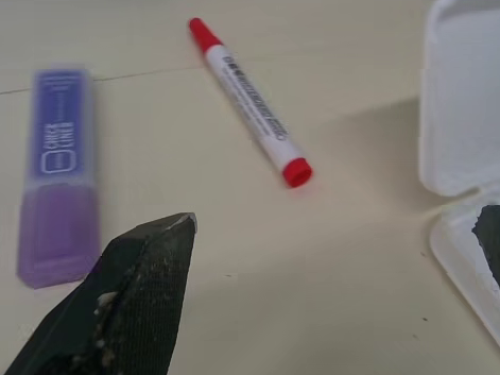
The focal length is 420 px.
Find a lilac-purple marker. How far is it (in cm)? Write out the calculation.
Location: (58, 245)
Edges: (26, 178), (93, 178)
Apparent size = 93 - 26 = 67 px
Physical size ≈ 2.7 cm
Distance = focal length * physical size / apparent size = 420 * 2.7 / 67 = 16.9 cm
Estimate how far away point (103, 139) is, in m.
0.21
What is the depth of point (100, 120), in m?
0.22
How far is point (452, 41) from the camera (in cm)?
17.1
